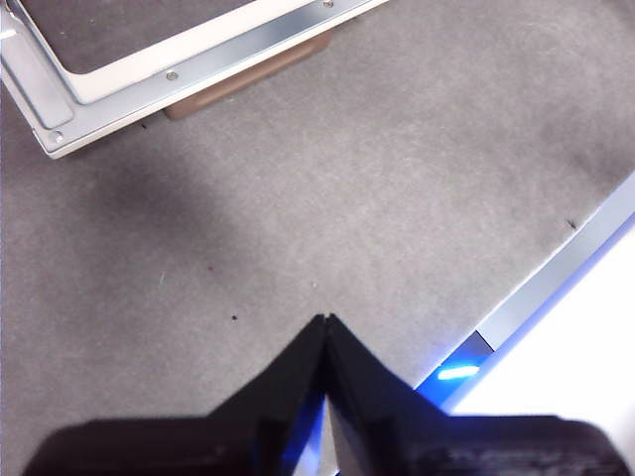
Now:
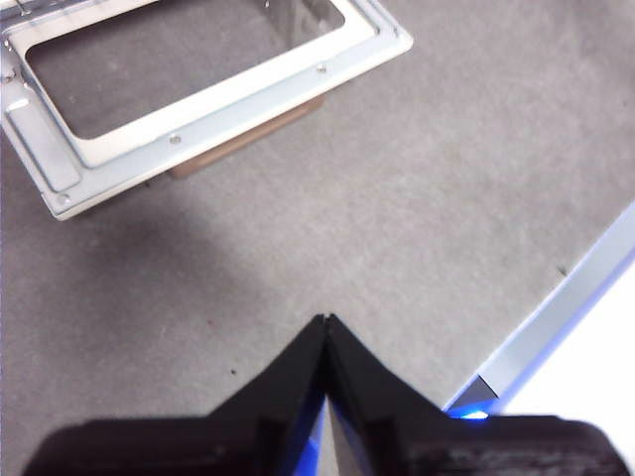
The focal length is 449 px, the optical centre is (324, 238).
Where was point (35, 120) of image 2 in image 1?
[25, 52]
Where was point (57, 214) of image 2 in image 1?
[50, 152]
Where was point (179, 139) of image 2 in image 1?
[176, 75]
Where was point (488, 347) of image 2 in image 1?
[492, 299]
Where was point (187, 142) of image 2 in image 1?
[184, 79]
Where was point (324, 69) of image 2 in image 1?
[332, 3]
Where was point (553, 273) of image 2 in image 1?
[562, 226]
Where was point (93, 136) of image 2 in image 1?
[86, 71]
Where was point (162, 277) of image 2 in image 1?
[161, 221]
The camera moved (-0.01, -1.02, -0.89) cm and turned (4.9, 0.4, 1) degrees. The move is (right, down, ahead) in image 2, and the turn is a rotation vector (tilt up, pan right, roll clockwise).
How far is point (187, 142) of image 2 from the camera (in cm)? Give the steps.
Match in image 1: (184, 79)
Lens distortion: small
Corrected for the turn = (184, 79) rotated by (-4.9, -0.4, -1) degrees = (182, 123)
Shift in y = 123 - 142 = -19 px
Pixels from centre = 123 - 238 = -115 px
Depth = (focal length · move down - pixels from centre · move ahead) / shift = (449 · (-1.02) - (-115) · (-0.89)) / (-19) = (-457.98 - 102.35) / (-19) = -560.33 / (-19) = 29.5 cm
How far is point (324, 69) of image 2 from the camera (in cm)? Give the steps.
Match in image 1: (332, 3)
Lens distortion: small
Corrected for the turn = (332, 3) rotated by (-4.9, -0.4, -1) degrees = (325, 50)
Shift in y = 50 - 69 = -19 px
Pixels from centre = 50 - 238 = -188 px
Depth = (focal length · move down - pixels from centre · move ahead) / shift = (449 · (-1.02) - (-188) · (-0.89)) / (-19) = (-457.98 - 167.32) / (-19) = -625.3 / (-19) = 32.9 cm
